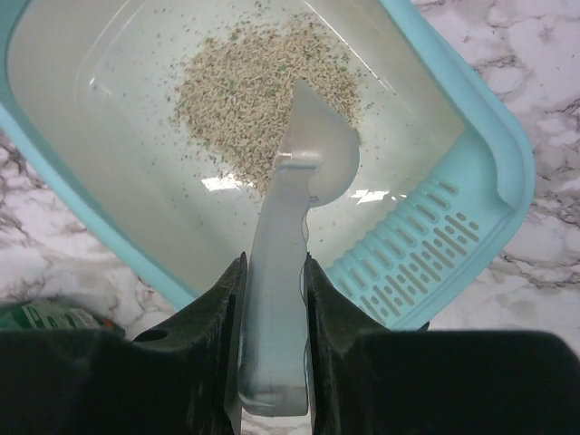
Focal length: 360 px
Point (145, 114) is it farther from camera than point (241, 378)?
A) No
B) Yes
B) Yes
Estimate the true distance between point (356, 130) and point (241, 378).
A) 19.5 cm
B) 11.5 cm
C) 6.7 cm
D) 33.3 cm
D) 33.3 cm
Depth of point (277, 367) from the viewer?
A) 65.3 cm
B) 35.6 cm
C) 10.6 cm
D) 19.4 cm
C) 10.6 cm
